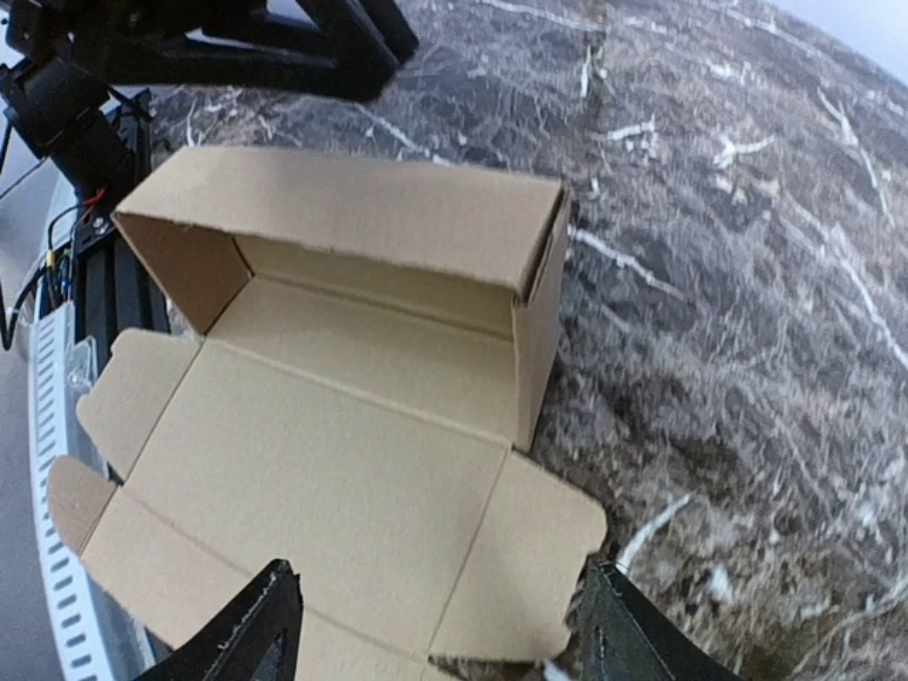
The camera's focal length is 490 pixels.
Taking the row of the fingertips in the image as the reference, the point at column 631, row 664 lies below it.
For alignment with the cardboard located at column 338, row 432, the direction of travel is left.
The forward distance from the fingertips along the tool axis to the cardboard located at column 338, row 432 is 11.0 centimeters.
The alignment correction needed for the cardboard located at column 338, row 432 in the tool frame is 4.6 centimeters to the left and 3.9 centimeters down.
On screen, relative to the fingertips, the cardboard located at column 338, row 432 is higher.
